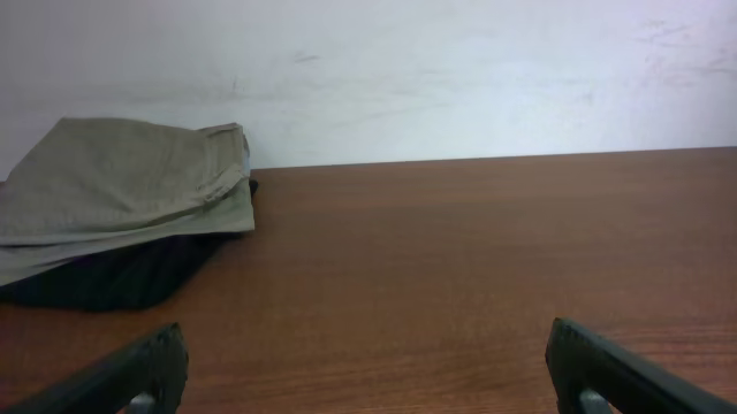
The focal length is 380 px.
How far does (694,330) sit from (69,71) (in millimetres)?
797

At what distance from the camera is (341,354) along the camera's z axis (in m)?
0.299

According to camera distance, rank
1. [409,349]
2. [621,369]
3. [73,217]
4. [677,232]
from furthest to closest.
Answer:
[677,232]
[73,217]
[409,349]
[621,369]

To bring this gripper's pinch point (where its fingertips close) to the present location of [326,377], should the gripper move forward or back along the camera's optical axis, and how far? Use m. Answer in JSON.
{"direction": "forward", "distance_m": 0.187}

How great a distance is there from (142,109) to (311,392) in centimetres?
50.8

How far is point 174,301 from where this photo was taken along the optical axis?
1.164 feet

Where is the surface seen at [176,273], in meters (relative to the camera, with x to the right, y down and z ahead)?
(-0.191, 0.064, 0.368)

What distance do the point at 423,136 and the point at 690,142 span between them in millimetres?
489

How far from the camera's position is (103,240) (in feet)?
1.214

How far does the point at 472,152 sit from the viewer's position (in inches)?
25.20

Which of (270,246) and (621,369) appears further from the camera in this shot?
(270,246)

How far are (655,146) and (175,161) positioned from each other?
2.592ft

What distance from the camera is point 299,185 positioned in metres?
0.562

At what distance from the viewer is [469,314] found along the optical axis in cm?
33.5

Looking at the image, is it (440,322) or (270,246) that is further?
(270,246)

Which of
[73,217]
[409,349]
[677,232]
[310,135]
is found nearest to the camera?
[409,349]

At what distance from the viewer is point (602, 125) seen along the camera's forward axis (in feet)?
2.086

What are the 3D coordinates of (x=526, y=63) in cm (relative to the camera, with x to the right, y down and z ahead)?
(24.3, -22.5, 57.8)

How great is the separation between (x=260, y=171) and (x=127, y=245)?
0.267 meters

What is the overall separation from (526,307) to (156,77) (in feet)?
1.884

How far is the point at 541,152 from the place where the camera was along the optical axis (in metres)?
0.650

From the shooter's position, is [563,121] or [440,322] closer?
[440,322]

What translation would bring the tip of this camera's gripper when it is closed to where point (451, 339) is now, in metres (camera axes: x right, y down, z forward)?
(0.069, 0.076, 0.215)

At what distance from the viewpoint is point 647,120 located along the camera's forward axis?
0.638 m

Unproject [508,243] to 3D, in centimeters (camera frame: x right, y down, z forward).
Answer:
(15.7, 4.0, 42.5)

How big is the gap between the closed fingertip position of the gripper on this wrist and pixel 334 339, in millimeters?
233

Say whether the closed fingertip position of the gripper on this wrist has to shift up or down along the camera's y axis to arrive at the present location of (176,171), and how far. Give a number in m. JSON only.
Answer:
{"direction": "up", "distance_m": 0.079}
